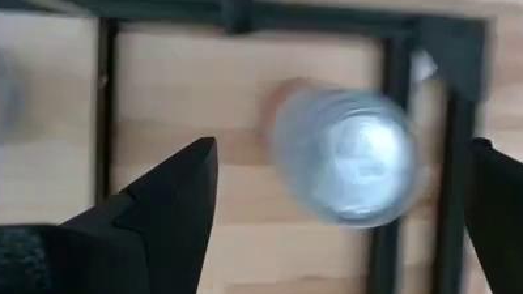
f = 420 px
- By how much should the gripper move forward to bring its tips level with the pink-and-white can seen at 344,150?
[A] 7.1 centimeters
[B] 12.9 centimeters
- [A]
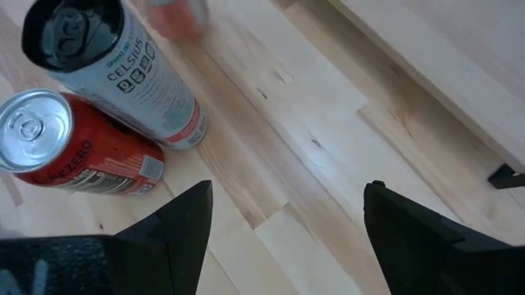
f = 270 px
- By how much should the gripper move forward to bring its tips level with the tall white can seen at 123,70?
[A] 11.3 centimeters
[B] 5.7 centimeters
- [B]
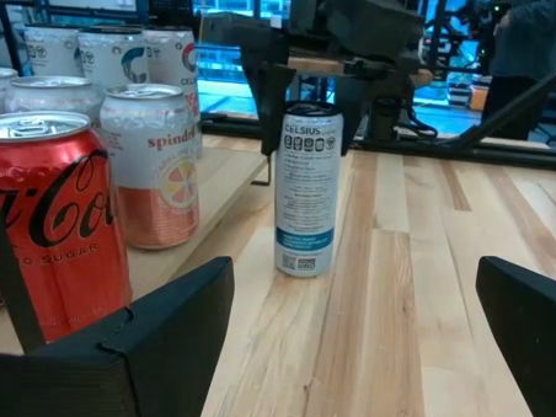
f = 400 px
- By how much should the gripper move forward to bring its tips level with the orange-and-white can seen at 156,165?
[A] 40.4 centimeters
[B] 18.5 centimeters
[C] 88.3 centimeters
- [B]
